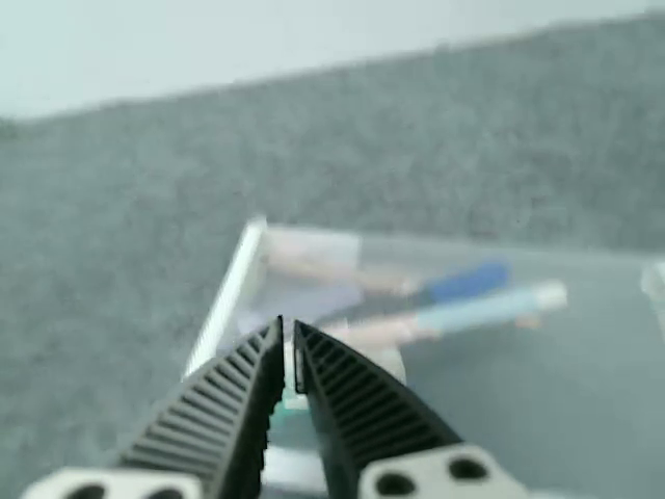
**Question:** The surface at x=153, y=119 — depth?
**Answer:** About 428 mm.

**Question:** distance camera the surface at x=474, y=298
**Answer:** About 244 mm.

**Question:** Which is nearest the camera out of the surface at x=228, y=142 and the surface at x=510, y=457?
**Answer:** The surface at x=510, y=457.

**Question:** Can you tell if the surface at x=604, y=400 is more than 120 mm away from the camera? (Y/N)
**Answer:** Y.

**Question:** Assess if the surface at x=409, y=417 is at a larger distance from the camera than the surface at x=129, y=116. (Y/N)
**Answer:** N.

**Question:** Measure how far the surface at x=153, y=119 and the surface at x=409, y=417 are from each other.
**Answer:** About 412 mm.

